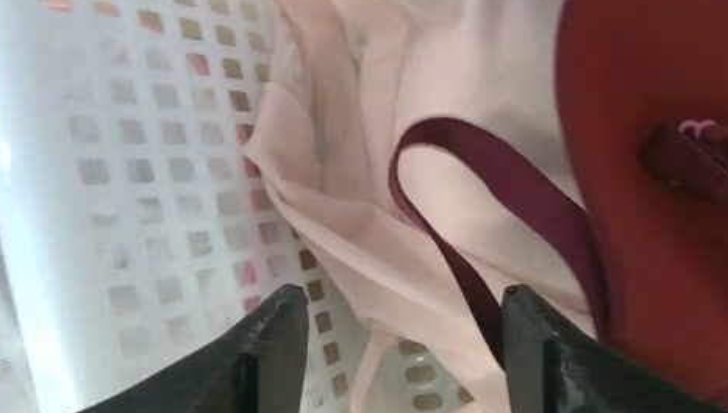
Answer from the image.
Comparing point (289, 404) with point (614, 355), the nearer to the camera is point (614, 355).
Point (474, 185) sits nineteen centimetres from the camera.
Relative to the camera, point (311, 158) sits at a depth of twenty-two centimetres.
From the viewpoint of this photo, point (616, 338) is fourteen centimetres away.
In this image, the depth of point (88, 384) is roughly fifteen centimetres.
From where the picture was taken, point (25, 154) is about fifteen centimetres away.
